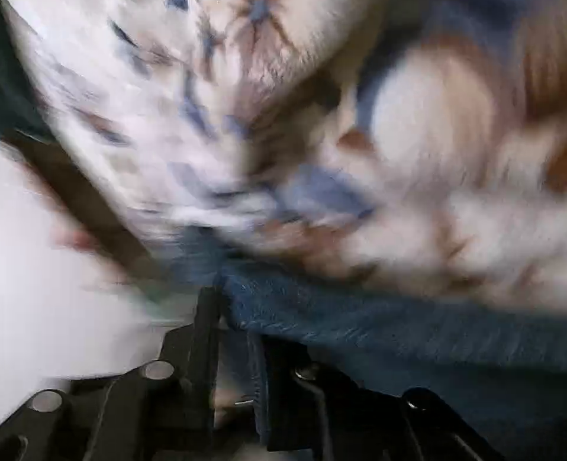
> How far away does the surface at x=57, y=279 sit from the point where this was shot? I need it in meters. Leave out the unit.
1.511
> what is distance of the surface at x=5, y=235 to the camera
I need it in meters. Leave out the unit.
1.412
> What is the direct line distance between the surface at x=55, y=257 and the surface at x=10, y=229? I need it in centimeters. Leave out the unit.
28.2
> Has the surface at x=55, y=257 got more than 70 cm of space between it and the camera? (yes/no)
Yes.
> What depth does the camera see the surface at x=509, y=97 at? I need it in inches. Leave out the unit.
2.9
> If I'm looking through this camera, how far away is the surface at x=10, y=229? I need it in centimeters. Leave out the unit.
143.2
